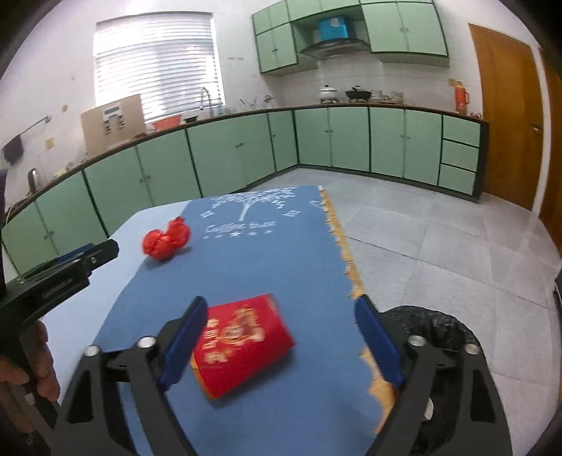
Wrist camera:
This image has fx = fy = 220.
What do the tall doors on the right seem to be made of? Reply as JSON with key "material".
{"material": "wood"}

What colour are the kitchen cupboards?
The kitchen cupboards are light green.

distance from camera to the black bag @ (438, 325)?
35.3cm.

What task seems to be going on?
Someone seems to be using a hand-held gripper to clear red items off a table, perhaps into a black-lined bin.

